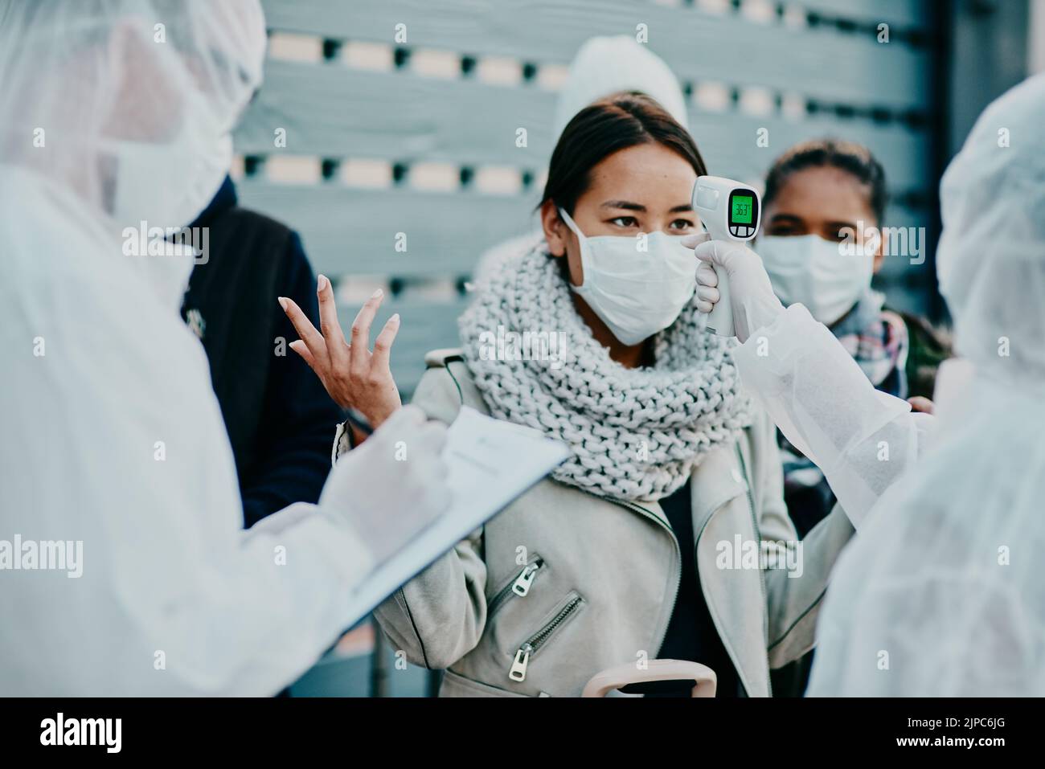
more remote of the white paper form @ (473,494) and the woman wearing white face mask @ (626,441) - The woman wearing white face mask.
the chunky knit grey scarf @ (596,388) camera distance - 1.4 meters.
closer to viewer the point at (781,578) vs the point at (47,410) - The point at (47,410).
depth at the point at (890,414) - 1.3 meters.
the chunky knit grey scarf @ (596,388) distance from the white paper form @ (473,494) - 0.3 meters.
